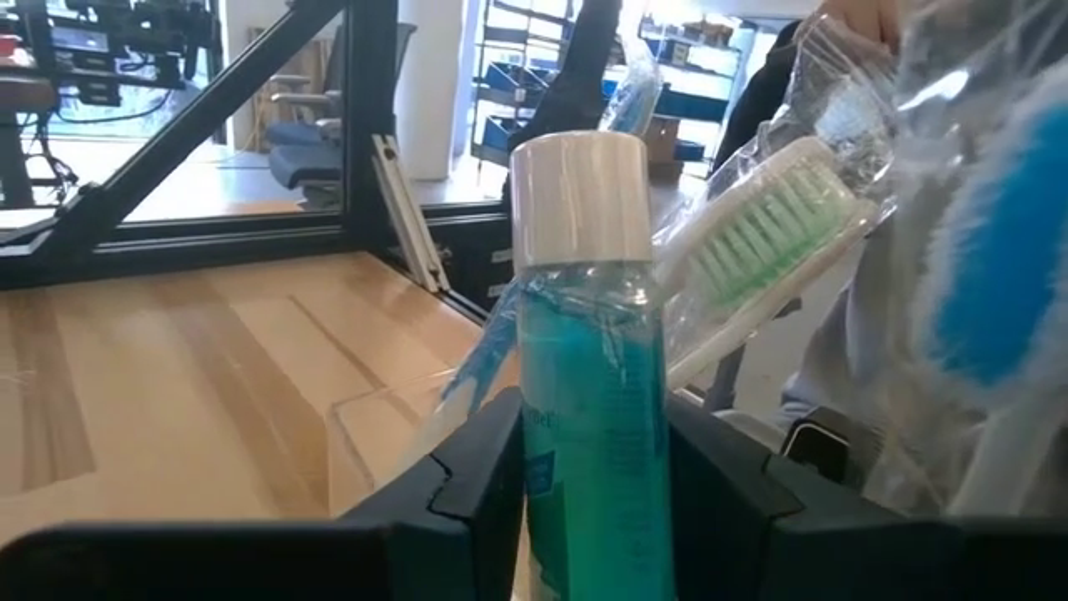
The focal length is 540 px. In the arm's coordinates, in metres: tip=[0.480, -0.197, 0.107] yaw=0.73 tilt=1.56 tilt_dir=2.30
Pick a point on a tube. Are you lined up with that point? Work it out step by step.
Tube: at (588, 384)
Going straight down, the gripper lands at: (587, 399)
Offset right in the picture ≈ -0.004 m
Offset up in the picture ≈ -0.024 m (measured parallel to the ground, though from here the point appears above the landing spot)
Picture right, in the arm's axes = (cos(yaw), sin(yaw)) = (cos(0.73), sin(0.73)) = (0.745, 0.667)
Picture up, in the arm's axes = (-sin(yaw), cos(yaw)) = (-0.667, 0.745)
Move = offset right * picture right + offset up * picture up = -0.004 * (0.745, 0.667) + (-0.024) * (-0.667, 0.745) = (0.013, -0.021) m
New position = tip + move = (0.480, -0.197) + (0.013, -0.021) = (0.493, -0.218) m
Length of the move = sqrt(0.013^2 + (-0.021)^2) = 0.025 m
Lined up (within 0.02 m)? 0.025 >= 0.02, so no
